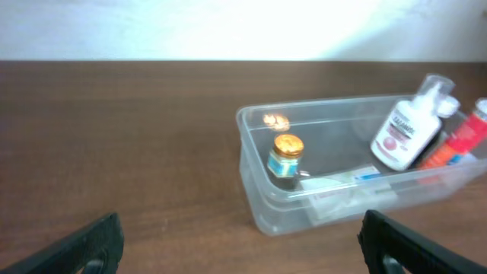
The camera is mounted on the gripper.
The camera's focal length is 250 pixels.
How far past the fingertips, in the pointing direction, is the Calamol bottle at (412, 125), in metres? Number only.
0.244
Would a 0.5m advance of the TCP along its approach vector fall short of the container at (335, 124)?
no
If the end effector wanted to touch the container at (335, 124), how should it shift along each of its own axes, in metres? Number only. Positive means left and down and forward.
(-0.137, 0.072, 0.269)
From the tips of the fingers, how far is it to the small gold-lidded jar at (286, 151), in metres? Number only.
0.232
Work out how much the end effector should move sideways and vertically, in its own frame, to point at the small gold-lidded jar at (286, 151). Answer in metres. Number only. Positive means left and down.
(-0.055, 0.085)
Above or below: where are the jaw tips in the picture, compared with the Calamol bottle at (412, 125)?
below
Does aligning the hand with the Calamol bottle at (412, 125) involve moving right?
yes
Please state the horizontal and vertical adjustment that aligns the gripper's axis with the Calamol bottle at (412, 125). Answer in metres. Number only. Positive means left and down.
(-0.234, 0.064)
